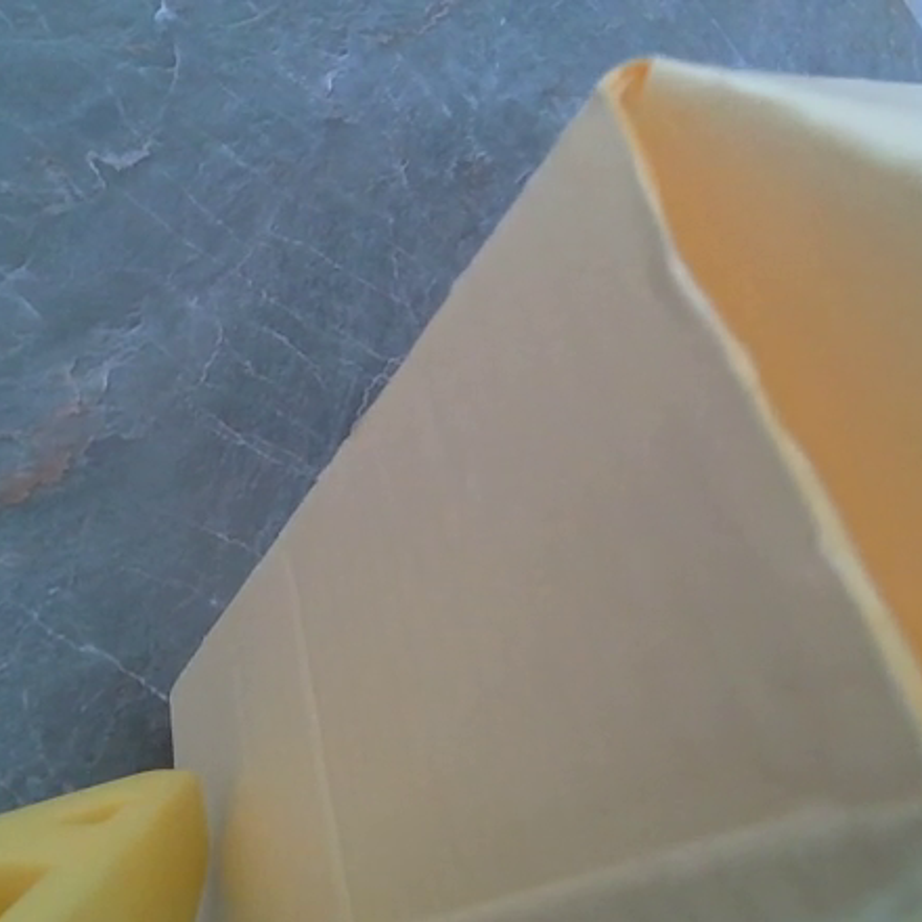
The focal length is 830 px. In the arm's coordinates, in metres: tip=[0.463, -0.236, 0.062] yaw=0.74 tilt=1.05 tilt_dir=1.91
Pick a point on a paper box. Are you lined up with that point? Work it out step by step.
Paper box: at (740, 466)
Going straight down, the gripper lands at: (298, 840)
Offset right in the image: about -0.020 m, ignoring height (the point only appears right of the landing spot because of the viewpoint)
Offset up in the image: about 0.011 m
Image right, in the arm's axes = (cos(yaw), sin(yaw)) = (cos(0.74), sin(0.74)) = (0.738, 0.674)
Image up, in the arm's axes = (-sin(yaw), cos(yaw)) = (-0.674, 0.738)
Move = offset right * image right + offset up * image up = -0.020 * (0.738, 0.674) + 0.011 * (-0.674, 0.738) = (-0.022, -0.005) m
New position = tip + move = (0.463, -0.236) + (-0.022, -0.005) = (0.441, -0.241) m
Length of the move = sqrt((-0.022)^2 + (-0.005)^2) = 0.023 m
Lined up (within 0.02 m)? 0.023 >= 0.02, so no
